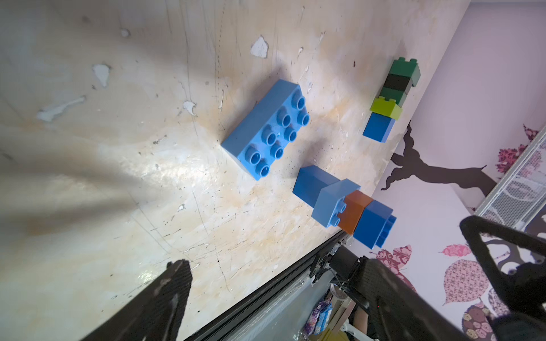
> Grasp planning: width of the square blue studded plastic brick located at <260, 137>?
About 35 mm
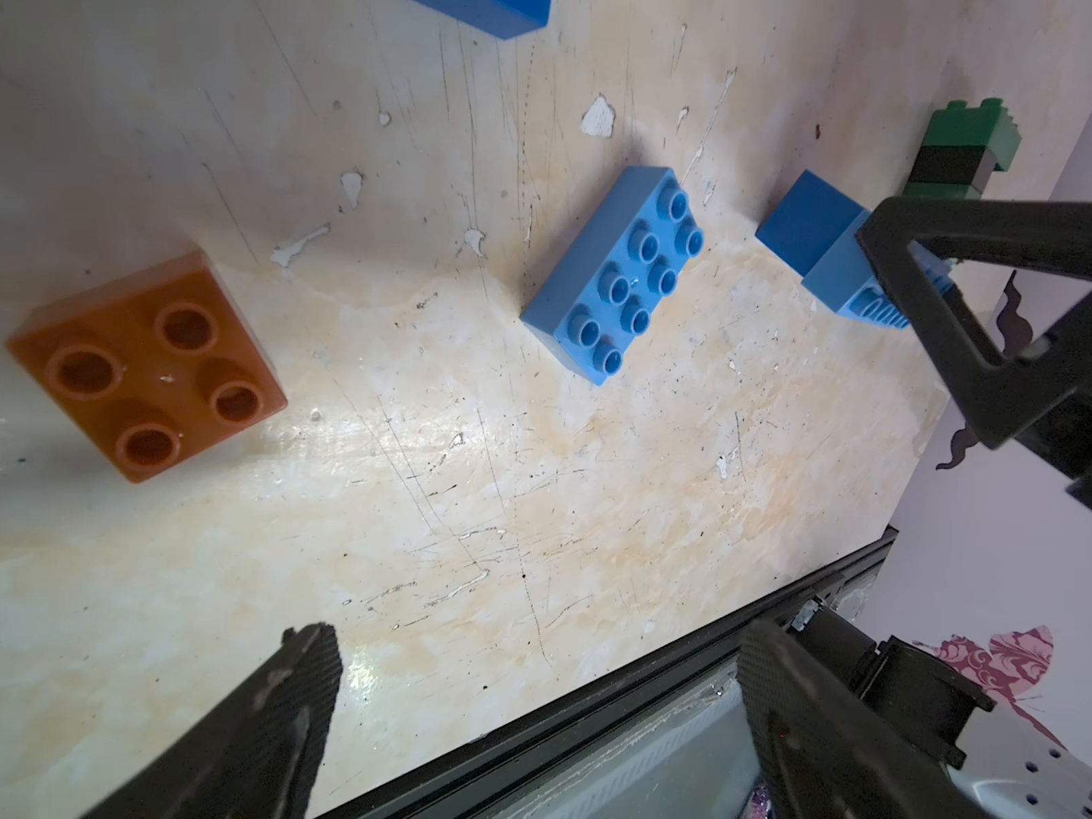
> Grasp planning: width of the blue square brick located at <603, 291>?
About 36 mm
